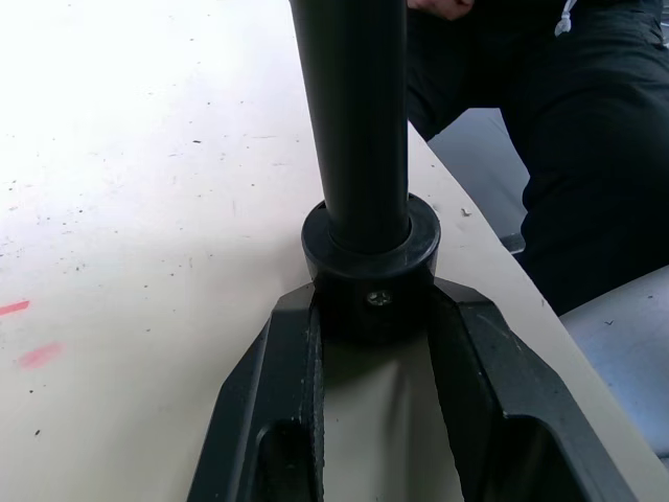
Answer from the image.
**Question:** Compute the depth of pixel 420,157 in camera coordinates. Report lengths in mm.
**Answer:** ~134mm.

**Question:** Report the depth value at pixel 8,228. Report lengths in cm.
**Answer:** ~12cm.

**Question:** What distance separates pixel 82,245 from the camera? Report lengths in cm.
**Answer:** ~11cm.

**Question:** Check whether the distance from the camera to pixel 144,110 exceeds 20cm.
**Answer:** No.

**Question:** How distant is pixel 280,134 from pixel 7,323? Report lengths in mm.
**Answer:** ~94mm.

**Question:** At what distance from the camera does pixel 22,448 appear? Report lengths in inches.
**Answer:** ~3in.

